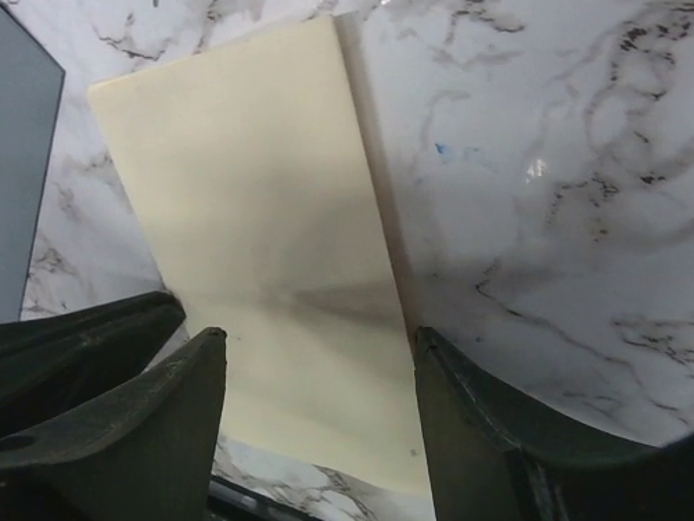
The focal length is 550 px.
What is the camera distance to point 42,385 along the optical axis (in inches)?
6.53

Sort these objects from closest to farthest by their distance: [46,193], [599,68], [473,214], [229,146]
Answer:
[599,68], [473,214], [229,146], [46,193]

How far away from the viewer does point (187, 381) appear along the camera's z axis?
0.109m

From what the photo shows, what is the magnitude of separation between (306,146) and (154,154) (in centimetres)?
6.3

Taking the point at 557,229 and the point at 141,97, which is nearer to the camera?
the point at 557,229

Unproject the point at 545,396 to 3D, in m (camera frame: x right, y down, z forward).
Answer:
(0.051, 0.035, 0.138)

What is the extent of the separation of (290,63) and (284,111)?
0.012 m

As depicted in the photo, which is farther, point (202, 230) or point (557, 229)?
point (202, 230)

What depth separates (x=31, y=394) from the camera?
163mm

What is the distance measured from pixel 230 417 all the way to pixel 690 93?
0.194 metres

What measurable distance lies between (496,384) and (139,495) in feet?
0.212

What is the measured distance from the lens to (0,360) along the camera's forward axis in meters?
0.164

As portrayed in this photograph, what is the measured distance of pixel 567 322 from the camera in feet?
0.412

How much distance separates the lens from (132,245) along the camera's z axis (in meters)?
0.211

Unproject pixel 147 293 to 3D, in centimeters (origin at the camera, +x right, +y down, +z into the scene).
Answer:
(-7.5, 1.2, 20.4)

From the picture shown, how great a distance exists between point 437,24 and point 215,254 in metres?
0.105

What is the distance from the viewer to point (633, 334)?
118 mm

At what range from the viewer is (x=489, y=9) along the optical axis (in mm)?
105

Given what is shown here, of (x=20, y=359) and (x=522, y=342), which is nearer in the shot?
(x=522, y=342)

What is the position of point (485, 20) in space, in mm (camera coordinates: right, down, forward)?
(27, -47, 107)

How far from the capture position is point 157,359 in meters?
0.234

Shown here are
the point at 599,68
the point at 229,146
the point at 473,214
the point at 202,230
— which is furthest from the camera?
the point at 202,230
